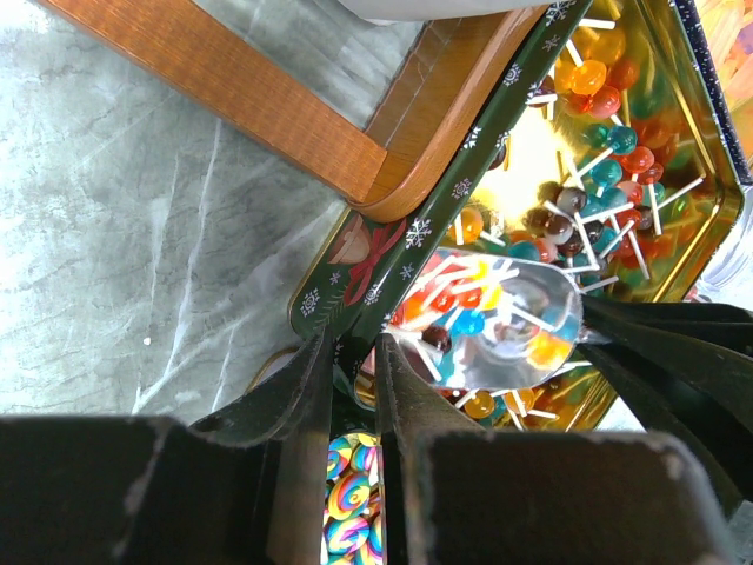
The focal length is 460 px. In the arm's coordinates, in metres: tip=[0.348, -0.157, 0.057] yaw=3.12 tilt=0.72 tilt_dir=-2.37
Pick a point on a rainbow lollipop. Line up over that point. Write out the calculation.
Rainbow lollipop: at (348, 499)
Going straight down, the gripper lands at: (327, 314)
Error right in the image ≈ 0.012 m
Error up in the image ≈ -0.108 m
Image right, in the arm's axes = (cos(yaw), sin(yaw)) = (cos(3.12), sin(3.12)) = (-1.000, 0.022)
Image up, in the arm's axes = (-sin(yaw), cos(yaw)) = (-0.022, -1.000)
Move = error right * image right + error up * image up = 0.012 * (-1.000, 0.022) + (-0.108) * (-0.022, -1.000) = (-0.010, 0.108) m
Target = tip + move = (0.348, -0.157) + (-0.010, 0.108) = (0.338, -0.049) m
Length of the move = sqrt((-0.010)^2 + 0.108^2) = 0.108 m
Lined up to begin with (within 0.02 m)? 0.108 >= 0.02, so no
